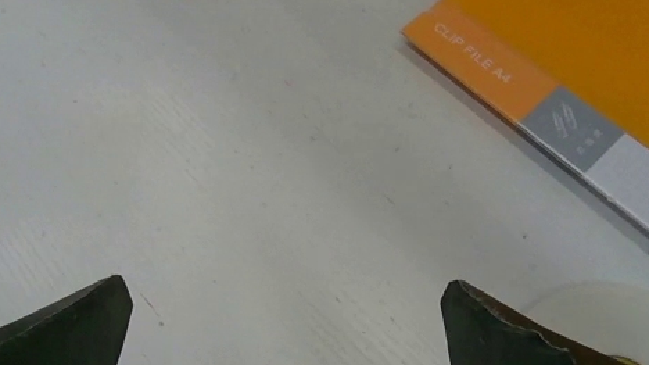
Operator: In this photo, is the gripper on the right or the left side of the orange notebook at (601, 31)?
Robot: Left.
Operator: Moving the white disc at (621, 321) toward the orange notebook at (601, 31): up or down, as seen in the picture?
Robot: Up.
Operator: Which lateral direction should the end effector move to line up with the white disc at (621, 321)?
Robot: Right.
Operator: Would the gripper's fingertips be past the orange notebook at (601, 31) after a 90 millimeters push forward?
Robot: No.
